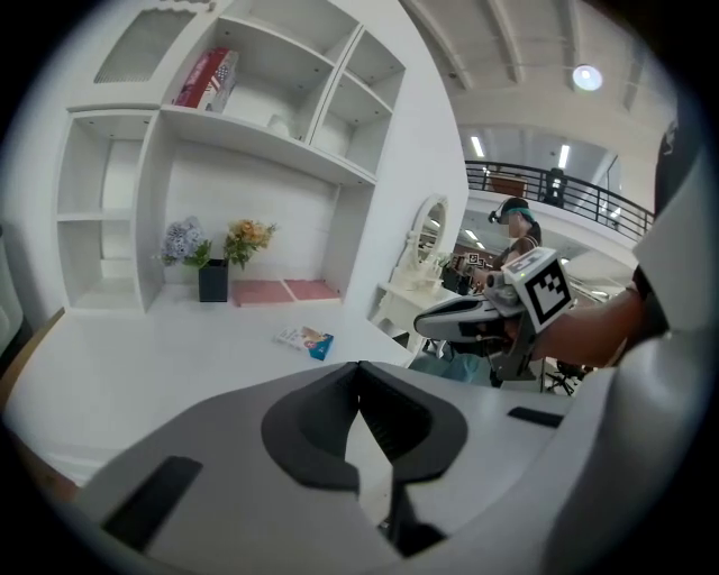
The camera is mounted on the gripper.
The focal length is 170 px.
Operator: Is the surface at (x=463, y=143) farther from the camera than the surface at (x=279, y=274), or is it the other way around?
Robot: the surface at (x=463, y=143)
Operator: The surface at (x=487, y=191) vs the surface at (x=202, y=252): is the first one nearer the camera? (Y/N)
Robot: N
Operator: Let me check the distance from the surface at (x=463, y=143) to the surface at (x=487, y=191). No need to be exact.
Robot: 165 cm
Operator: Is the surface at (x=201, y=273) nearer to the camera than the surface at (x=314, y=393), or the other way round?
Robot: the surface at (x=314, y=393)
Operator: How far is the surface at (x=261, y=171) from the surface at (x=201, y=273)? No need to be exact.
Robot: 43 cm
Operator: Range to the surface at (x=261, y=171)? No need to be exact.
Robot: 53 cm
